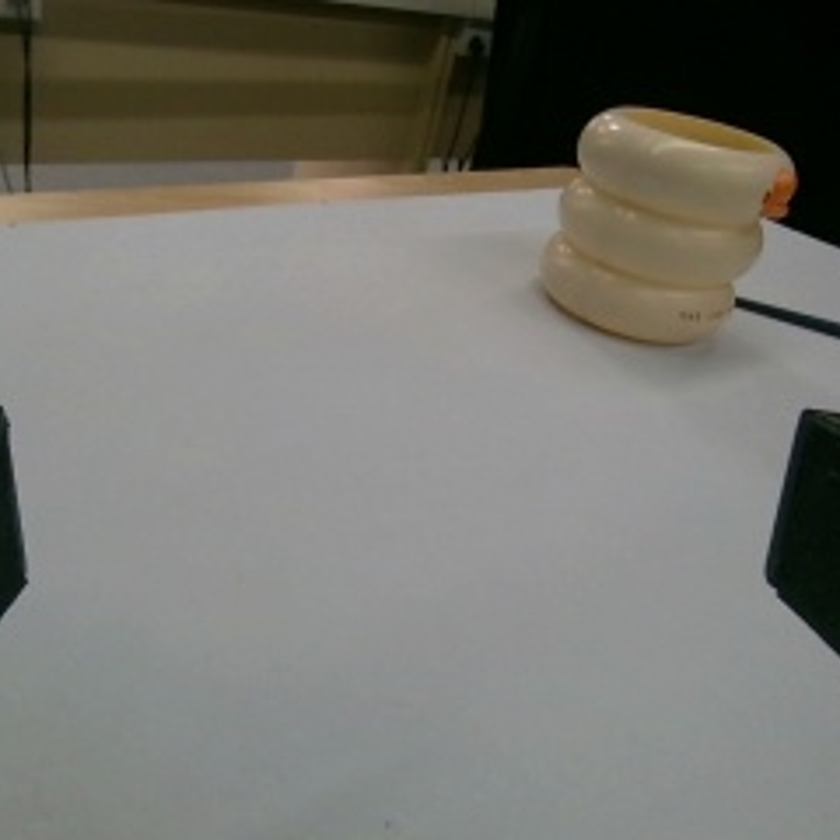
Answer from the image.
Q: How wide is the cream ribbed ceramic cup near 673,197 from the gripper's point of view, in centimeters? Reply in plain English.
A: Close to 9.8 cm.
